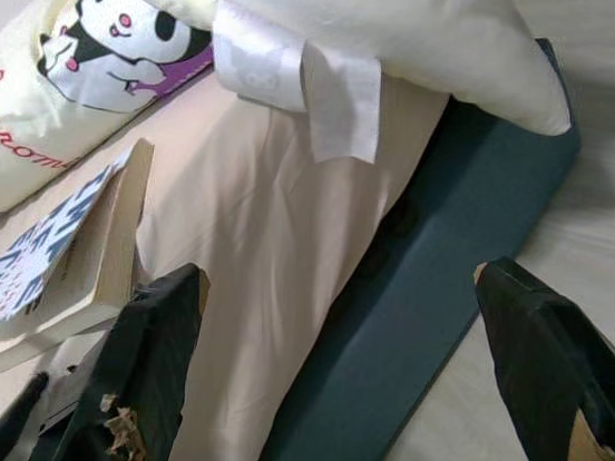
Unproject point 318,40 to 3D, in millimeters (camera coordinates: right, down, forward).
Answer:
(6, -118, 280)

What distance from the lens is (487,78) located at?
1.058 ft

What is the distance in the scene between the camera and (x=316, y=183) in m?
0.34

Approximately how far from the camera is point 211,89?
0.34 meters

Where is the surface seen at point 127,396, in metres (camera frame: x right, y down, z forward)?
(-0.026, 0.024, 0.064)

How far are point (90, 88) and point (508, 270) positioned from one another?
37.4 centimetres

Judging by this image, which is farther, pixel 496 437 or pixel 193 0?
pixel 496 437

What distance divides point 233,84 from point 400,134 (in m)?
0.16

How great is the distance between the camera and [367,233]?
398 millimetres

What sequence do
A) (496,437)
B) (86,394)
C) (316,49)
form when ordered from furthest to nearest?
1. (496,437)
2. (316,49)
3. (86,394)

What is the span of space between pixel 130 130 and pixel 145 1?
0.12 m

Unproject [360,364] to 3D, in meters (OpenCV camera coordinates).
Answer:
(0.053, 0.136, 0.463)

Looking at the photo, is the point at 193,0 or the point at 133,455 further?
the point at 193,0

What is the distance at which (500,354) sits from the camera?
0.10 m

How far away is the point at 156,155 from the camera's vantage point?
0.34 meters

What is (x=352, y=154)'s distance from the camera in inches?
12.81

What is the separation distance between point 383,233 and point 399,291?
59mm

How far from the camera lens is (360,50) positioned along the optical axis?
28.8 centimetres

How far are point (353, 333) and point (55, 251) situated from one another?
268mm

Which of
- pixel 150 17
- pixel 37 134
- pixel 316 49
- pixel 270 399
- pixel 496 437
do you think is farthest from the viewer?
pixel 496 437

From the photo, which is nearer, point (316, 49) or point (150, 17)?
point (316, 49)

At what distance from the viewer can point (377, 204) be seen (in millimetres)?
394

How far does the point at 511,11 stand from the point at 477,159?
145mm
